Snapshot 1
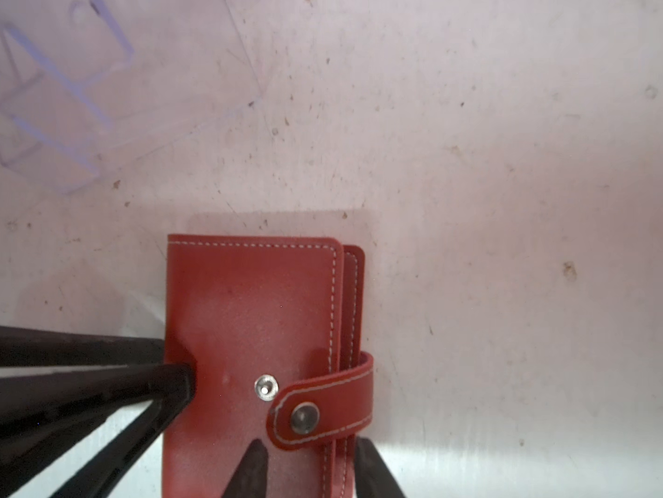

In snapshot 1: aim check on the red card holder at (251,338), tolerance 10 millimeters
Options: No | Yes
No
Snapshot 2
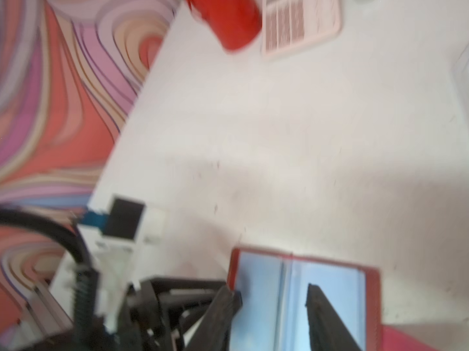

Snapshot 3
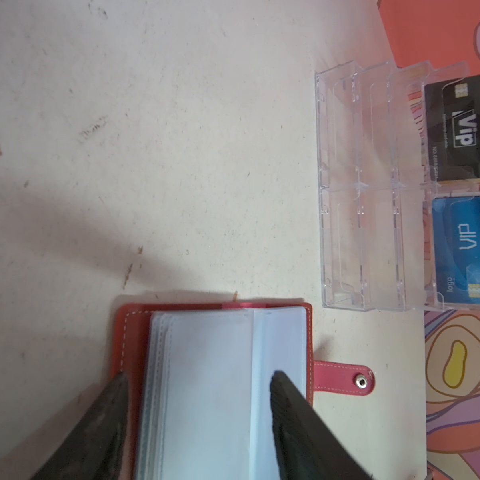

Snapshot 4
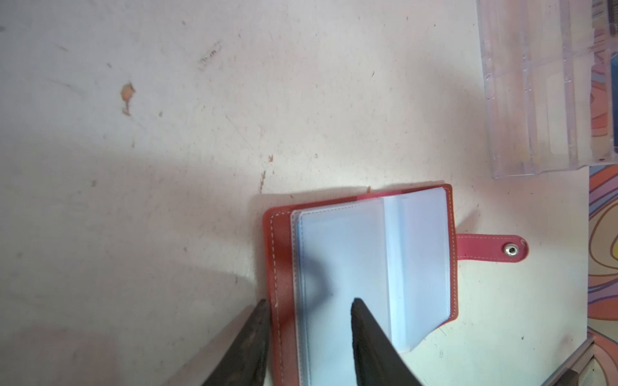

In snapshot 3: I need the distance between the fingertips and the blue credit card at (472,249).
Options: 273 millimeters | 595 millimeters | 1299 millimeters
273 millimeters
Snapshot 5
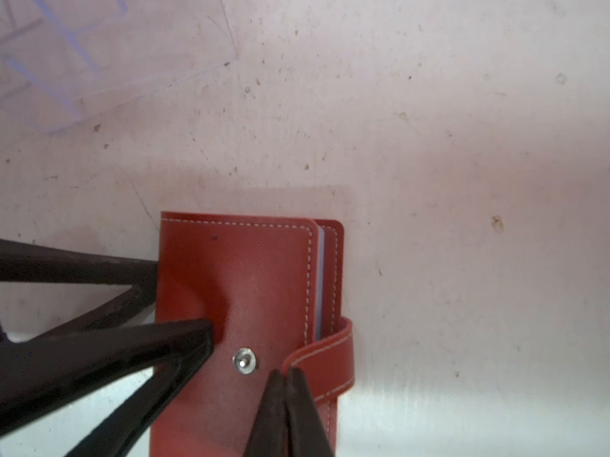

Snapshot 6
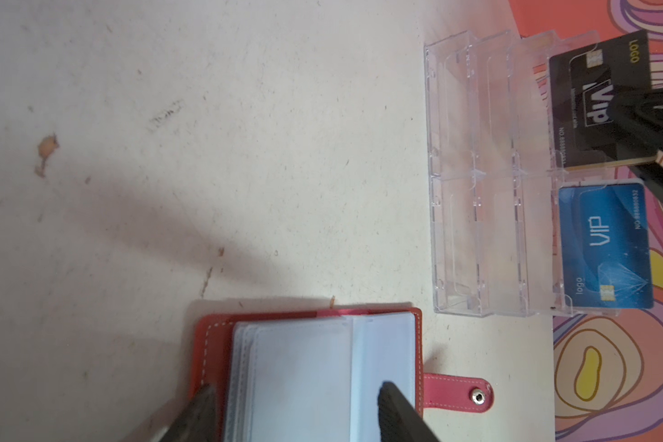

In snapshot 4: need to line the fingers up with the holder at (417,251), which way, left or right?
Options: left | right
right
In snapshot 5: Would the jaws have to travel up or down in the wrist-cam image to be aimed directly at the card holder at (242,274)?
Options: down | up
up
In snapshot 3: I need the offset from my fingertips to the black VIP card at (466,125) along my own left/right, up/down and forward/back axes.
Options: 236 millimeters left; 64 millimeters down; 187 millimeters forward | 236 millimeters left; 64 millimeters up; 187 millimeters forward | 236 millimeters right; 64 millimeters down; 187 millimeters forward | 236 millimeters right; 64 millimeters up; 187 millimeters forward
236 millimeters right; 64 millimeters up; 187 millimeters forward
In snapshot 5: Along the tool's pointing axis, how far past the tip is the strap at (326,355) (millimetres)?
12 millimeters
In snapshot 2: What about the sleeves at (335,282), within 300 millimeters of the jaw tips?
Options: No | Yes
Yes
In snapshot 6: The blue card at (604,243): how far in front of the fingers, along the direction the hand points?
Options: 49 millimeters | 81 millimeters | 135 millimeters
135 millimeters
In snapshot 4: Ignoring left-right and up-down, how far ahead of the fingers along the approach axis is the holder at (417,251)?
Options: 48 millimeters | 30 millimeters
48 millimeters
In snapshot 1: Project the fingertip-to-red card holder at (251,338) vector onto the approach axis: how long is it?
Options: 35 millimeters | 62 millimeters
35 millimeters
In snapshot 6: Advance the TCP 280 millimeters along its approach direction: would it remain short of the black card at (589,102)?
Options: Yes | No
No
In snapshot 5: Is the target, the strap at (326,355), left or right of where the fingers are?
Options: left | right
right
